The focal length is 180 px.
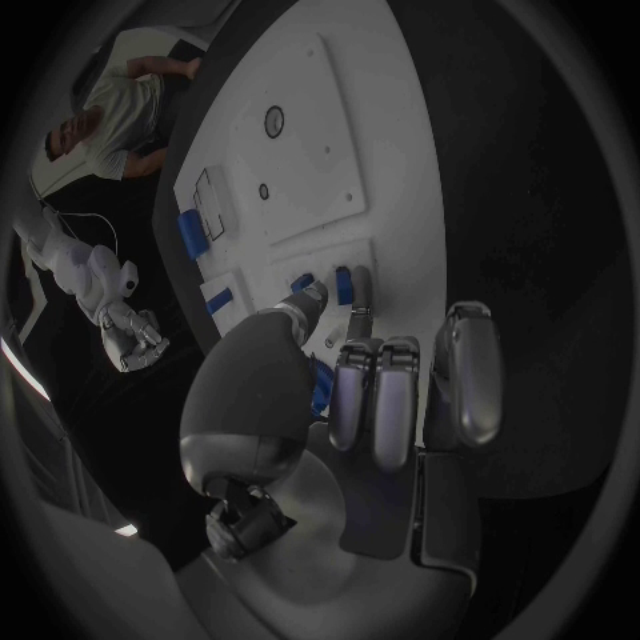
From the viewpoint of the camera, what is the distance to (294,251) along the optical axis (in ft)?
0.543

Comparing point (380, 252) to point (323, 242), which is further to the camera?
point (323, 242)

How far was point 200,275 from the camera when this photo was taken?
13.50 inches

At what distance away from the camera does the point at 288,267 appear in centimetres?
16.7

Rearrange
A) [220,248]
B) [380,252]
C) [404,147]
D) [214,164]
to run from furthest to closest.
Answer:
[220,248]
[214,164]
[380,252]
[404,147]

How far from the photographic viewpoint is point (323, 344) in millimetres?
200

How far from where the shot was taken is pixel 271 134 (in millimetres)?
116

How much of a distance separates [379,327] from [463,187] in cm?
10.7

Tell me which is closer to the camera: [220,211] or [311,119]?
[311,119]

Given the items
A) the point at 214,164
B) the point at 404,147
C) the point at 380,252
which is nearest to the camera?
the point at 404,147

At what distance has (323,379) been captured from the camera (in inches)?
8.33

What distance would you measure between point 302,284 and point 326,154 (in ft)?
0.272

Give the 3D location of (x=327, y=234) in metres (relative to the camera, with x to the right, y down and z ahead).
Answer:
(0.003, -0.057, 0.140)

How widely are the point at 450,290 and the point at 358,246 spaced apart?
7.1cm

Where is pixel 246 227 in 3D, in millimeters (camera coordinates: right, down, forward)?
(-88, -87, 186)

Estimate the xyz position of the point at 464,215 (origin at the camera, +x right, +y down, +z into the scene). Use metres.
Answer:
(0.088, -0.053, 0.086)

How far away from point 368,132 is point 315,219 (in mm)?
64

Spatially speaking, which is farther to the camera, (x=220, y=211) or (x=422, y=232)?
(x=220, y=211)

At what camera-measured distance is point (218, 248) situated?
0.238 meters

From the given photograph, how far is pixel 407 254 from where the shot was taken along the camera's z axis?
11.5 centimetres

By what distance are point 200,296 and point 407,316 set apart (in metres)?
0.452

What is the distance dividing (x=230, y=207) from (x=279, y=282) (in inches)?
3.83

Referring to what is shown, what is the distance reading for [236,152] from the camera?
0.140 meters
